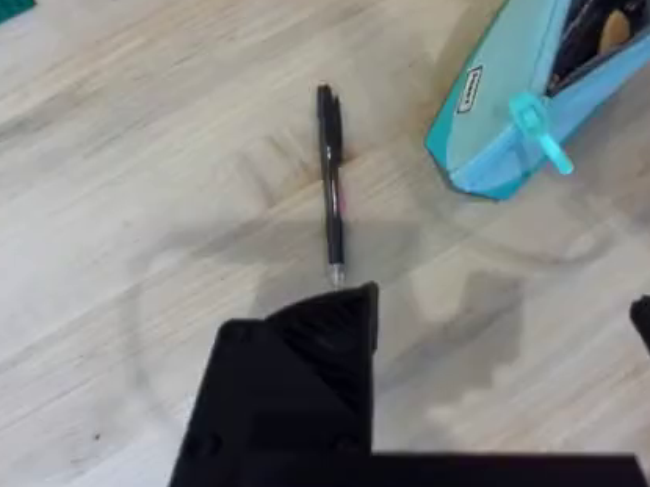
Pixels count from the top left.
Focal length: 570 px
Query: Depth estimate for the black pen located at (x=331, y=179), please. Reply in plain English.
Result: From where the picture was taken, the black pen located at (x=331, y=179) is about 40.8 cm away.
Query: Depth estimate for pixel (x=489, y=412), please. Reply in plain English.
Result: From where the picture was taken, pixel (x=489, y=412) is about 41.3 cm away.
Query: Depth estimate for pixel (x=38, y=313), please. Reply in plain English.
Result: From where the picture was taken, pixel (x=38, y=313) is about 40.1 cm away.
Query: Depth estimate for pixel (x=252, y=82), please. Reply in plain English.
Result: From where the picture was taken, pixel (x=252, y=82) is about 41.7 cm away.
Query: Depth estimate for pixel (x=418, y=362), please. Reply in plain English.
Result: From where the picture was taken, pixel (x=418, y=362) is about 41.2 cm away.
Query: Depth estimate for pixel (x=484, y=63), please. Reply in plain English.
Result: From where the picture was taken, pixel (x=484, y=63) is about 37.3 cm away.
